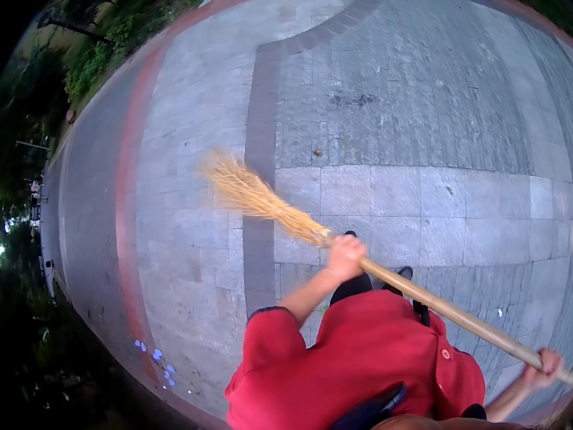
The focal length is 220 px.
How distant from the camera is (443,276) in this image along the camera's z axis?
1024 mm

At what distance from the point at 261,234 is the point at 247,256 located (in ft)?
0.653

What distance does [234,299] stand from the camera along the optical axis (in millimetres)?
1625

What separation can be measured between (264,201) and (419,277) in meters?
0.998

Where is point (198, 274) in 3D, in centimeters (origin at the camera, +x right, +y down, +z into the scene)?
(-75.7, 49.6, 173.0)

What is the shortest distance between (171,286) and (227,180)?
1.537 meters

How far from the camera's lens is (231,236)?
1587 mm

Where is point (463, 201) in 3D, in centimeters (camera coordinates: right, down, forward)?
(105.5, -8.9, 101.2)

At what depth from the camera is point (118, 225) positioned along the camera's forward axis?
2.442m

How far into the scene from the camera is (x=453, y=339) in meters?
0.981

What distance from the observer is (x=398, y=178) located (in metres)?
1.159

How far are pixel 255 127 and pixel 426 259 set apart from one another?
143.8 cm

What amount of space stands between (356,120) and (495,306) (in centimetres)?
155.3

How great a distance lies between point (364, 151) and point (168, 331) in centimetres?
258.1

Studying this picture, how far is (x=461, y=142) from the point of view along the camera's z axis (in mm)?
998

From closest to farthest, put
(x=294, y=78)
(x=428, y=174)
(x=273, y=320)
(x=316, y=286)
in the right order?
(x=273, y=320) < (x=316, y=286) < (x=428, y=174) < (x=294, y=78)

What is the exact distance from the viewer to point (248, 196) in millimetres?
868

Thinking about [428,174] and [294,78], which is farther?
[294,78]

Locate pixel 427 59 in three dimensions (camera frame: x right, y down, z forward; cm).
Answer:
(99.8, -117.1, 106.9)

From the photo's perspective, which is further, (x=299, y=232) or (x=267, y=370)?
(x=299, y=232)

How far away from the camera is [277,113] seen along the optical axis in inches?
57.47

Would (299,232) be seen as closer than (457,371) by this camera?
No

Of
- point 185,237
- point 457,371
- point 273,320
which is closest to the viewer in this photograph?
point 457,371
